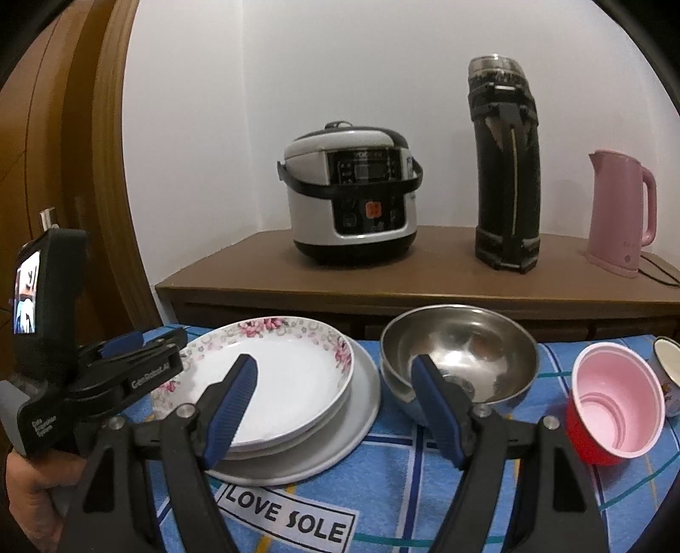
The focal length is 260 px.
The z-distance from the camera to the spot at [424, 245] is 456 millimeters.
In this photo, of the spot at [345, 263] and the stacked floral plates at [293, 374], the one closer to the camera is the stacked floral plates at [293, 374].
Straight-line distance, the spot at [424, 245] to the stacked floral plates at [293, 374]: 343 millimeters.
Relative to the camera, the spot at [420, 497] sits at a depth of 122 millimeters.
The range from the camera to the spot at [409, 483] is 133 millimeters.
